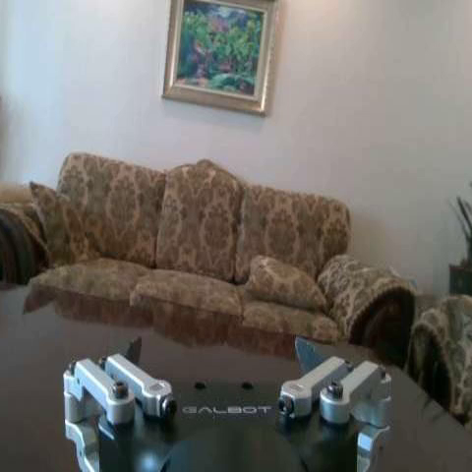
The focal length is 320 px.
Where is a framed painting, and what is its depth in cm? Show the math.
Position in the image: (219, 51)
Edges: (167, 48), (274, 58)
Apparent size = √((274 - 167)² + (58 - 48)²) = 107 px
Physical size ≈ 81.1 cm
Depth = focal length × physical size / apparent size = 320 × 81.1 / 107 = 242.5 cm
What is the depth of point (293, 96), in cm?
243.9
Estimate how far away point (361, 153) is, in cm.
243.2
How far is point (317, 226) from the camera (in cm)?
216.3
